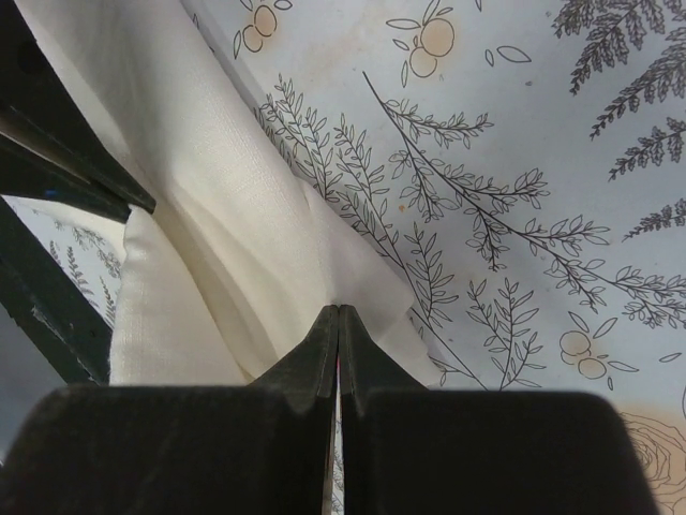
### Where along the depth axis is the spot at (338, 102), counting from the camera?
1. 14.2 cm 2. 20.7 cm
1

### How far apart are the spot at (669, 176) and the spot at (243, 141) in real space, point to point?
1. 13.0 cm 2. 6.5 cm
1

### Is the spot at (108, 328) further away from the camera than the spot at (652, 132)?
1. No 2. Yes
2

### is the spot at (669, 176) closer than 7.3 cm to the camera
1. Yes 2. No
2

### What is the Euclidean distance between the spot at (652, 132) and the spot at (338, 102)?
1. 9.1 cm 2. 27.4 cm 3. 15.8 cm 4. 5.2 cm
1

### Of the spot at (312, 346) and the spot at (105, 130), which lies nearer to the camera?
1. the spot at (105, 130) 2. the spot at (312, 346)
2

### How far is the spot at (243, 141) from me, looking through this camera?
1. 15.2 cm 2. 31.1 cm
1

